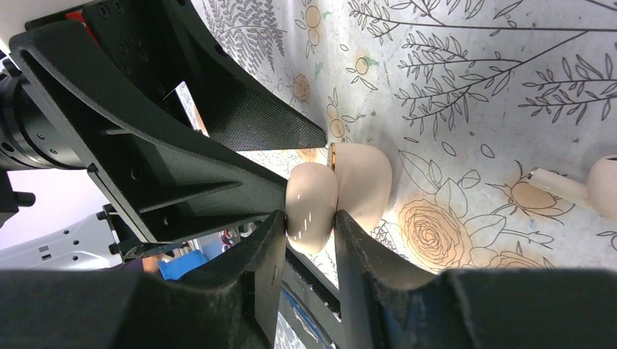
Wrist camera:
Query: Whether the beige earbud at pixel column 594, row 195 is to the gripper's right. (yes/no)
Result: Yes.
